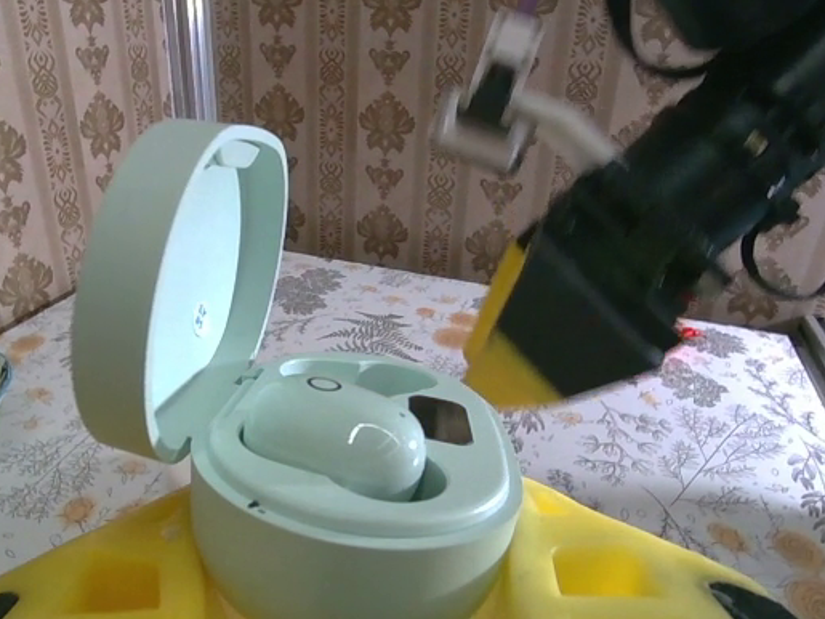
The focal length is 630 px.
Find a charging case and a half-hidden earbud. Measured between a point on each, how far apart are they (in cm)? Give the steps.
Charging case: pixel (338, 570), depth ~ 5.8 cm
Half-hidden earbud: pixel (324, 425), depth ~ 7.0 cm
Difference in the image plane ~ 1.1 cm
Depth difference = 7.0 - 5.8 = 1.2 cm
Total distance = sqrt(difference in the image plane**2 + depth difference**2) = sqrt(1.1**2 + 1.2**2) = 1.6 cm
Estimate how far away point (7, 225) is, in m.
0.59
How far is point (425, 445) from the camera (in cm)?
7.6
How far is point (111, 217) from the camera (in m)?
0.07
